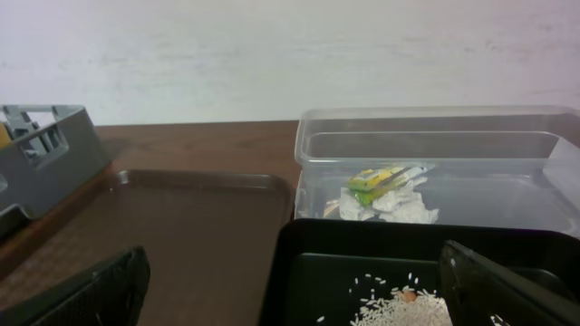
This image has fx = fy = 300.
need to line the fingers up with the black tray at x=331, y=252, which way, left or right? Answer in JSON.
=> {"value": "right"}
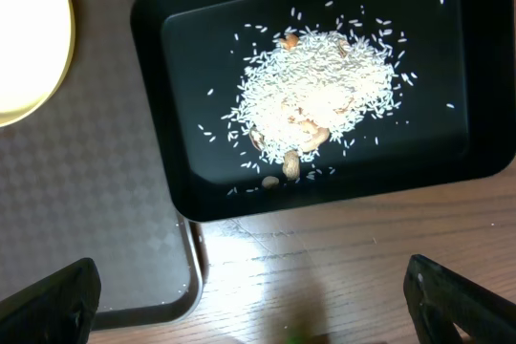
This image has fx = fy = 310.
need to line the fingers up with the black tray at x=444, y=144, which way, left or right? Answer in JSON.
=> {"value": "right"}
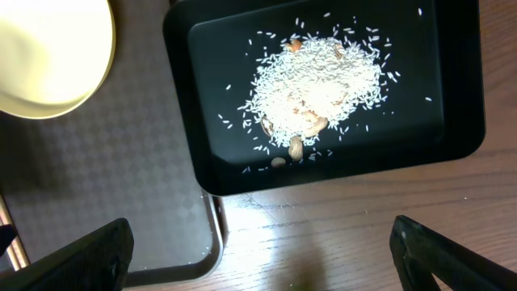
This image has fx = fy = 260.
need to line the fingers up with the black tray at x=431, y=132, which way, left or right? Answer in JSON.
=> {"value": "right"}
